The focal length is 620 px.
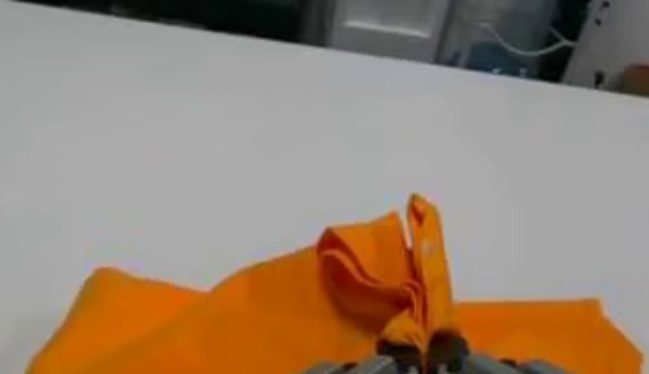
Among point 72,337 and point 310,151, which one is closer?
point 72,337

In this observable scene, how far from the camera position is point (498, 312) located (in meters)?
0.354

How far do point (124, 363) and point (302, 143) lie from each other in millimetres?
252

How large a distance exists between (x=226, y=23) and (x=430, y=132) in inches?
53.94

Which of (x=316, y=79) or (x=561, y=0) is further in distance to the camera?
(x=561, y=0)

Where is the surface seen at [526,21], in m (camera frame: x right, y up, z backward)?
(0.660, 0.538, -1.977)

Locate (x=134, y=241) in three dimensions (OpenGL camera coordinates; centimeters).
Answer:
(-11.3, -3.3, -38.3)

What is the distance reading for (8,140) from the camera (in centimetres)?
44.3

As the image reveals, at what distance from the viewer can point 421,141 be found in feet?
1.744

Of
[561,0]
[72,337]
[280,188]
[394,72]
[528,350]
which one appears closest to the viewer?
[72,337]

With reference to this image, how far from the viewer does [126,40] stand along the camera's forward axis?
1.934 ft

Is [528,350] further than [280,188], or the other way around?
[280,188]

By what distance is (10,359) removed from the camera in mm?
306

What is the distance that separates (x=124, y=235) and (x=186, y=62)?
23.6 cm

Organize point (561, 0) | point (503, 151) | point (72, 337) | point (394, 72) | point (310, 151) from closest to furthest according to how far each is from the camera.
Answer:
point (72, 337), point (310, 151), point (503, 151), point (394, 72), point (561, 0)

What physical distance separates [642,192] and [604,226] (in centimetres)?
8.5

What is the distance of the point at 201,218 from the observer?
409 mm

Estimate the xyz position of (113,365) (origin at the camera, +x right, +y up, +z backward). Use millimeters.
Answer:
(-93, -80, -284)

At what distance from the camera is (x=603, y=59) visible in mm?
2071

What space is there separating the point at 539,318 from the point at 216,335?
7.39 inches

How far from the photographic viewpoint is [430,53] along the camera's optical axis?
5.488 feet

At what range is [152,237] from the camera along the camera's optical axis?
38.8 centimetres

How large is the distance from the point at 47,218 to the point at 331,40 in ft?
4.351
